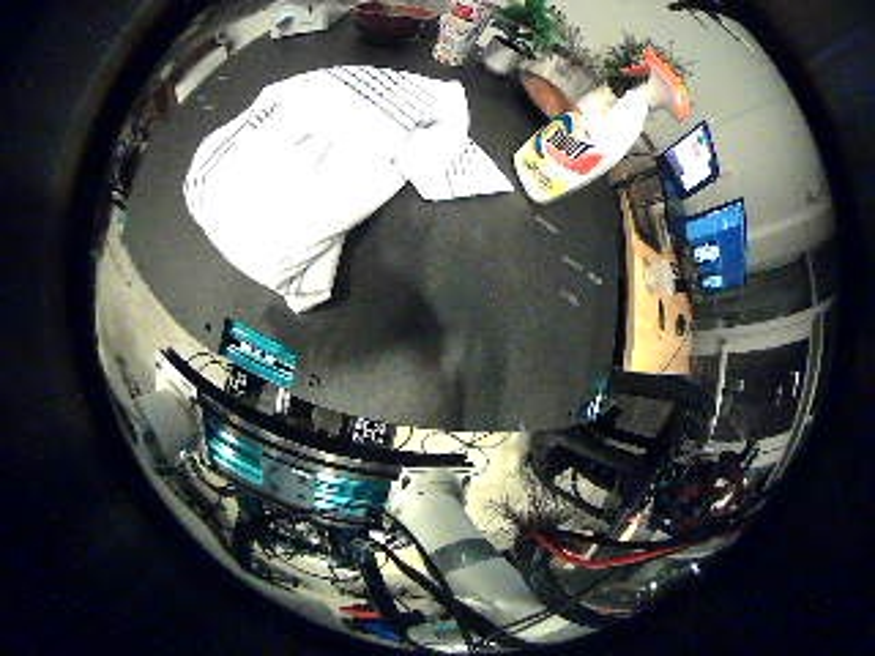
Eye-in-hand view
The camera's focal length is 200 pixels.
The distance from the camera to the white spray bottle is 0.21m.
